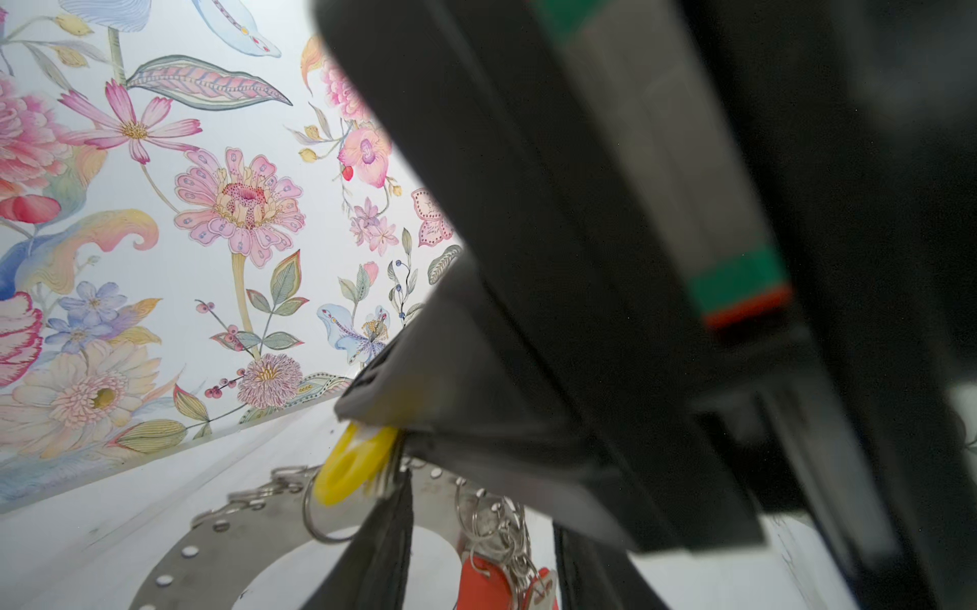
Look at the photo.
The yellow-tagged key lies roughly 0.038 metres from the fingertips.
